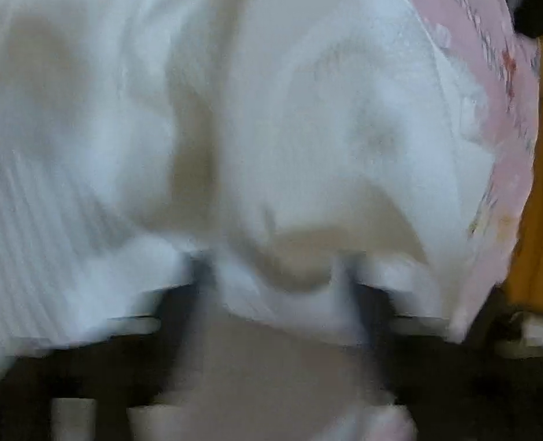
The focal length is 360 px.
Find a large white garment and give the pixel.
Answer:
[135, 114]

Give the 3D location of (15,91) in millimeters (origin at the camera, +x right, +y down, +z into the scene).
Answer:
(-93, -43, 97)

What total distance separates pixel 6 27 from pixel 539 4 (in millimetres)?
1026

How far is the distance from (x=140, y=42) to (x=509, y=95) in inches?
27.32

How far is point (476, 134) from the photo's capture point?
1.310 ft

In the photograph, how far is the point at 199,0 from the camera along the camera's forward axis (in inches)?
5.52

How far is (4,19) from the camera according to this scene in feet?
0.274

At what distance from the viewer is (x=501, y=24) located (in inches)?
20.16

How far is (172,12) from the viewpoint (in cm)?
13.3

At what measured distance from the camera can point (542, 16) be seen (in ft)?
1.986

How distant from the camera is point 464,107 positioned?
0.362m

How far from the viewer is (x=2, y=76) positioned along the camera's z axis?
92mm

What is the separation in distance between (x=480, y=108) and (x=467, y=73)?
6.8 cm

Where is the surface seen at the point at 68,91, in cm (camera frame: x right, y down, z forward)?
(-7.7, -4.6, 11.2)
